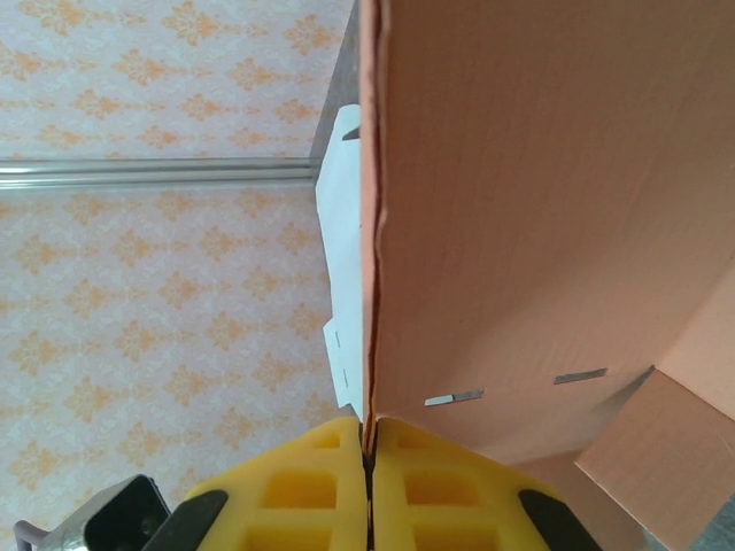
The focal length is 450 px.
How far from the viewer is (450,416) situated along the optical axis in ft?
0.36

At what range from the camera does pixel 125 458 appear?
1.961 ft

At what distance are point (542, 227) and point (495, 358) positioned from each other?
0.113 ft

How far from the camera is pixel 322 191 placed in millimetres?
557

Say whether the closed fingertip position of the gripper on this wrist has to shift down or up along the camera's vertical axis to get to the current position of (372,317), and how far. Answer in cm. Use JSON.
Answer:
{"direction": "up", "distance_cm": 2.8}

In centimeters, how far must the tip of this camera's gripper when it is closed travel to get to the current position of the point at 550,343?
4.6

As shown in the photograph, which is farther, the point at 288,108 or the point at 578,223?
the point at 288,108

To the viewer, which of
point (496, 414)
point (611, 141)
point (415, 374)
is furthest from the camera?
point (496, 414)

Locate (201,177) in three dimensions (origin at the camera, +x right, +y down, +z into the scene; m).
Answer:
(-0.275, -0.153, 0.722)

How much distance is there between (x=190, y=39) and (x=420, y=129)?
1.741 feet

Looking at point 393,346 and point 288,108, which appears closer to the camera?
point 393,346

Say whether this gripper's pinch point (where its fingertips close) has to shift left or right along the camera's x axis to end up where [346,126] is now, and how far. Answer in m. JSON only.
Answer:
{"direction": "left", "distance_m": 0.027}

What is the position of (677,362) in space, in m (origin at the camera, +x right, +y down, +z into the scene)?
(0.086, 0.025, 0.125)

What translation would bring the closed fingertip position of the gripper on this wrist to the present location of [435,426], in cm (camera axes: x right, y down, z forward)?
(1.5, 0.3, 1.7)

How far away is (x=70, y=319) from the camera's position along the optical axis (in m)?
0.63

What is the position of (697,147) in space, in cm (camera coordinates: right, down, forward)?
(5.8, -2.2, 7.9)

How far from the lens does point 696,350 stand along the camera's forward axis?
0.395 feet

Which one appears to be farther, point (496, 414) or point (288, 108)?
point (288, 108)

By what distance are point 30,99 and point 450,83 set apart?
661 millimetres

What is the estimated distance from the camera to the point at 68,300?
2.077 feet

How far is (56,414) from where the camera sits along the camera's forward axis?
590mm

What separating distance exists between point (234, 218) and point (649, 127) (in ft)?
2.37

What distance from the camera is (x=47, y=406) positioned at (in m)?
0.59

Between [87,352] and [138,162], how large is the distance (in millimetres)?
292

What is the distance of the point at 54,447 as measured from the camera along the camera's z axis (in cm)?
57.9

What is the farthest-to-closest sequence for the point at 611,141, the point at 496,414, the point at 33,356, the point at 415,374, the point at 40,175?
1. the point at 40,175
2. the point at 33,356
3. the point at 496,414
4. the point at 415,374
5. the point at 611,141

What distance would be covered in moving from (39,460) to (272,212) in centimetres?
46.8
